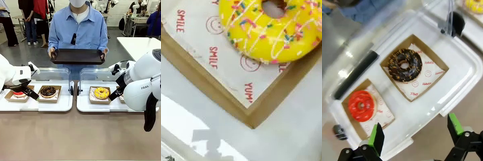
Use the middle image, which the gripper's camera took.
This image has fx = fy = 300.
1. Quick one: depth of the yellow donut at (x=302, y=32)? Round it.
roughly 23 cm
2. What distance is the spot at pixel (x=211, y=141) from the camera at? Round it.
roughly 24 cm
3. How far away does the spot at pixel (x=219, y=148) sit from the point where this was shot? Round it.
roughly 24 cm
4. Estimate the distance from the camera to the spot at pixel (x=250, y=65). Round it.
roughly 26 cm
